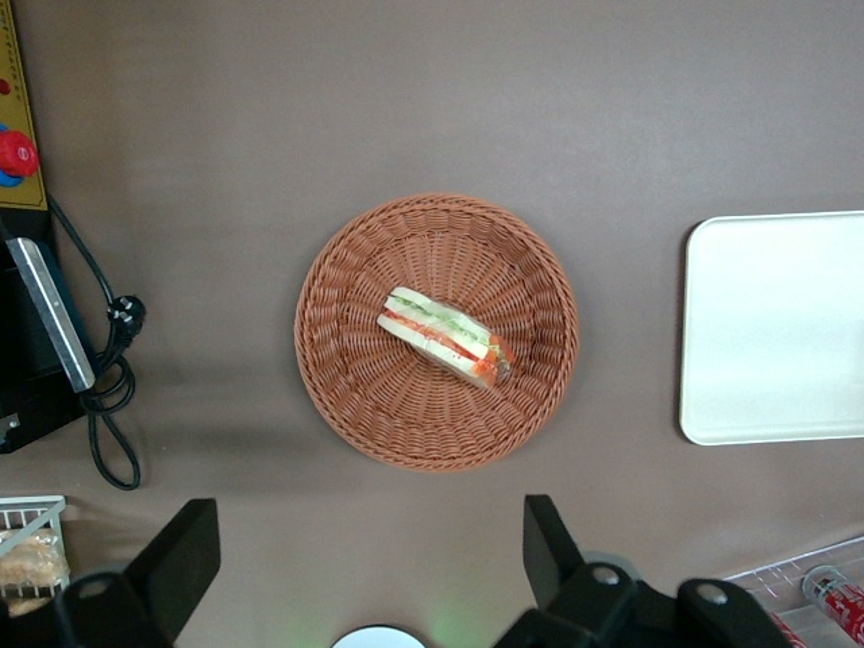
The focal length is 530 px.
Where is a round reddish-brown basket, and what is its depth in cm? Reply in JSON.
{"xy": [354, 407], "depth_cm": 58.0}
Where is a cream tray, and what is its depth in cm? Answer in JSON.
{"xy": [770, 339], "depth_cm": 59.7}
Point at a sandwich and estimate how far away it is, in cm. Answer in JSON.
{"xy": [448, 339], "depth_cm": 48.7}
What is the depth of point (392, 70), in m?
0.546
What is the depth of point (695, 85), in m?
0.551
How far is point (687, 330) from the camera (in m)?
0.594
